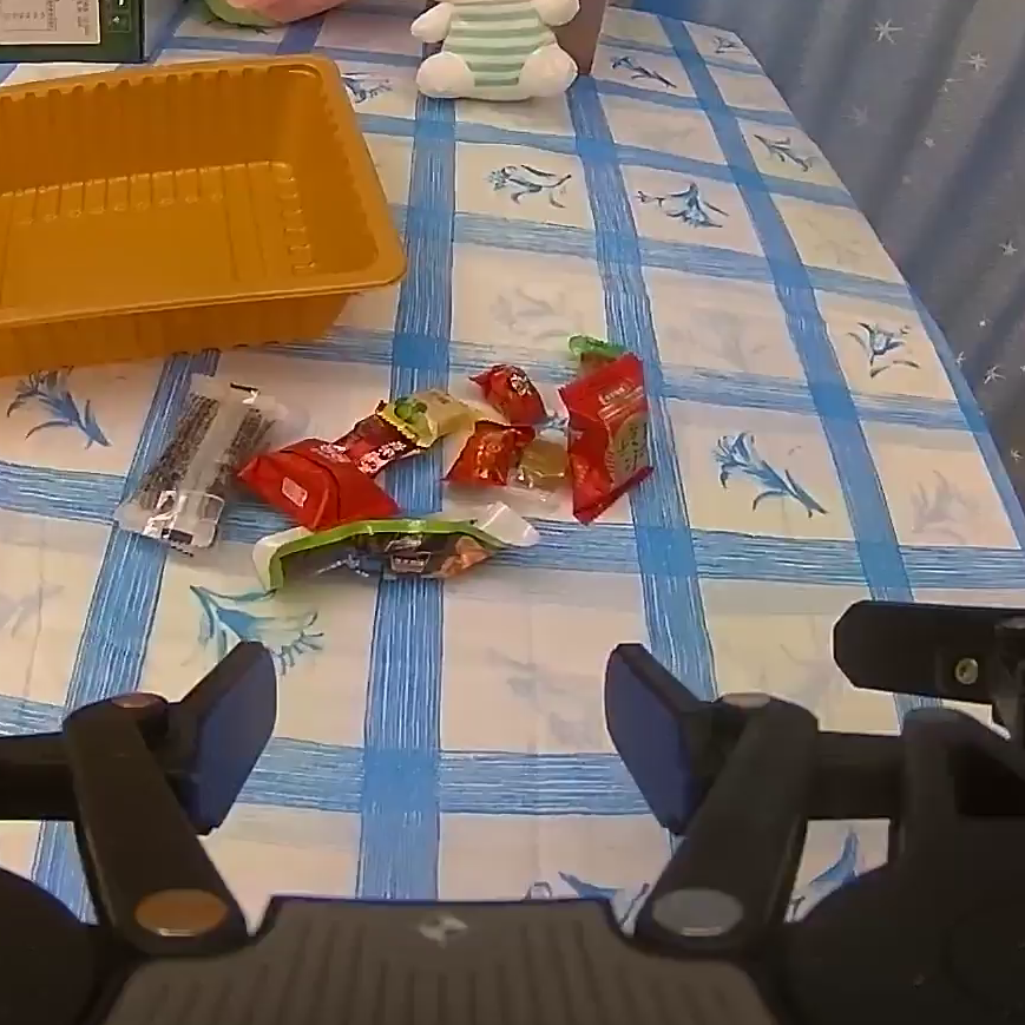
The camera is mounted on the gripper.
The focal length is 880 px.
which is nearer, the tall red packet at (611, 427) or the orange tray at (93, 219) tall red packet
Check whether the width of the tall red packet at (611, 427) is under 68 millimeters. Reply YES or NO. YES.
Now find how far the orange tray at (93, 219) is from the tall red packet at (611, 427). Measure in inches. 12.8
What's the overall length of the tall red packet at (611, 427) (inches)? 2.5
